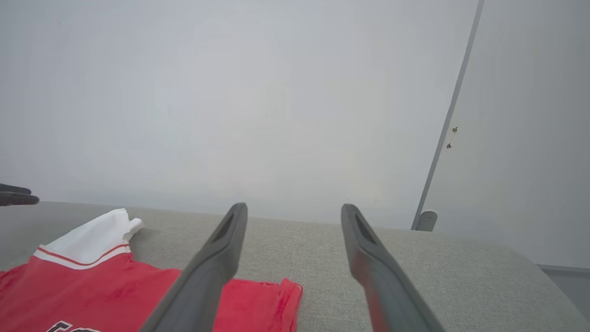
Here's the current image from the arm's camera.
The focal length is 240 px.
depth from camera for the pale wall @ (x=223, y=91)
No need to be exact. Write numbers in words.
=> Forty-nine centimetres
What's the distance to the surface at (x=23, y=158) from the camera position? No need to be exact. Write numbers in words.
=> Sixty centimetres
Say whether the surface at (x=88, y=65) is located less than 100 centimetres from the camera that shot this.
=> Yep
Which has more distance from the camera: the surface at (x=444, y=260) or the surface at (x=529, y=83)?
=> The surface at (x=529, y=83)
In this picture, how far from the camera is the surface at (x=273, y=188)? No need to be exact. Write numbers in words.
=> Fifty-eight centimetres
Determine the distance from the pale wall @ (x=223, y=91) to the surface at (x=151, y=86). No need to be exact. Write numbers in words.
=> Sixteen centimetres
Depth to the surface at (x=285, y=239), please. No need to be exact. Write numbers in words.
=> Thirty-eight centimetres
